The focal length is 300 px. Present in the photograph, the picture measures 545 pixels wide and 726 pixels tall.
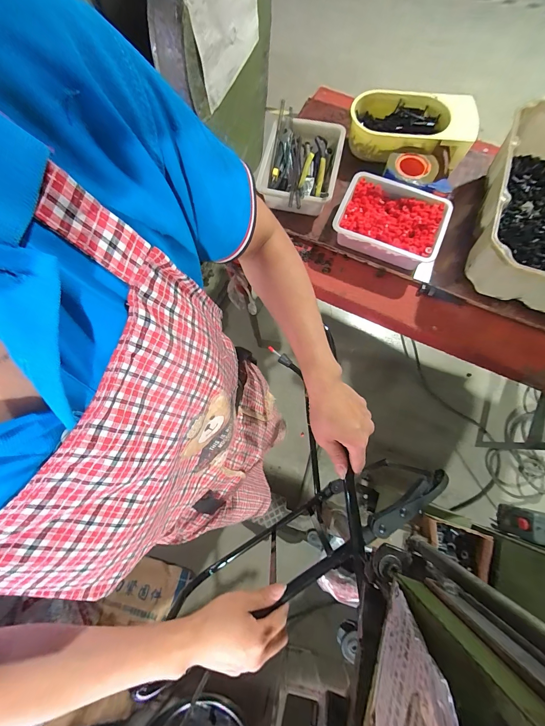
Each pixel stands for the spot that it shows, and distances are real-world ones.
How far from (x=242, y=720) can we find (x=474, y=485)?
4.054ft

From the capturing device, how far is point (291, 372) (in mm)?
1409

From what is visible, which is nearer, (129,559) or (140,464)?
(140,464)

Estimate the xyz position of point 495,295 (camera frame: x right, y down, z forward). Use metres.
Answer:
(0.492, -0.149, 0.653)

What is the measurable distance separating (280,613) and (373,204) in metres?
0.789

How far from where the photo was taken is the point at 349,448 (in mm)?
374

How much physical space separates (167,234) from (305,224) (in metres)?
0.607

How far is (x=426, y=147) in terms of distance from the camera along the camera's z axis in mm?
702

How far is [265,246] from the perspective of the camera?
0.357 meters

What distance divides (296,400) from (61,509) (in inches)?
48.50

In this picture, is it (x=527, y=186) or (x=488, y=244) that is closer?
(x=488, y=244)

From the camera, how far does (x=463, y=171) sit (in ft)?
2.536

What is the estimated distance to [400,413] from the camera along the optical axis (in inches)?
55.96

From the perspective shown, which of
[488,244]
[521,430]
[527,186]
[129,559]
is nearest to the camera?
[129,559]

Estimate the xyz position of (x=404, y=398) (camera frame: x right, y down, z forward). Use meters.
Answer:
(0.632, 0.169, 1.422)

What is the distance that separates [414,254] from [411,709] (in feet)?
2.234

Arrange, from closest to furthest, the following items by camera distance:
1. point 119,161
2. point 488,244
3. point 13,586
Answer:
1. point 119,161
2. point 13,586
3. point 488,244

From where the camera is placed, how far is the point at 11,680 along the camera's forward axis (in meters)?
0.271

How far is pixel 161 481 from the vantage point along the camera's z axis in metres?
0.240

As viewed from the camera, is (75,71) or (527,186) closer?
(75,71)

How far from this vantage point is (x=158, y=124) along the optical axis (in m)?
0.179

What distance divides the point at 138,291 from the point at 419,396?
146.3cm

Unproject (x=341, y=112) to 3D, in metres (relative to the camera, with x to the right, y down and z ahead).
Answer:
(0.192, -0.698, 0.816)
